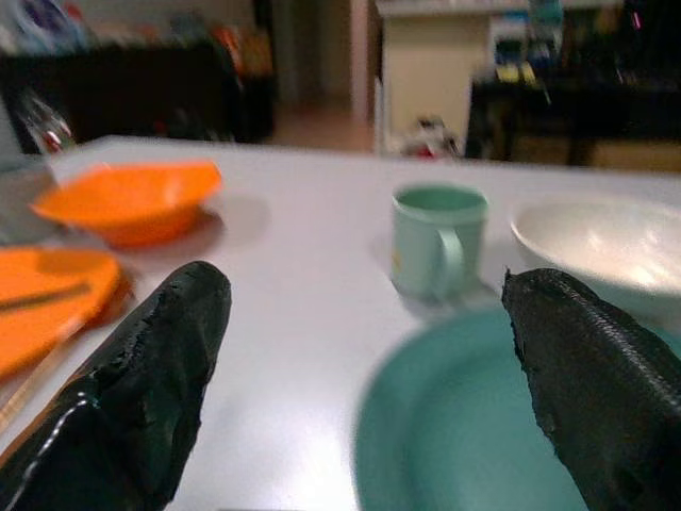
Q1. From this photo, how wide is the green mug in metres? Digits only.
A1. 0.069

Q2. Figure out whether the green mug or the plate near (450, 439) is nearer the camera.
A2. plate

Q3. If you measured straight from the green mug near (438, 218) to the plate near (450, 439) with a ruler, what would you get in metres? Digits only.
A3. 0.152

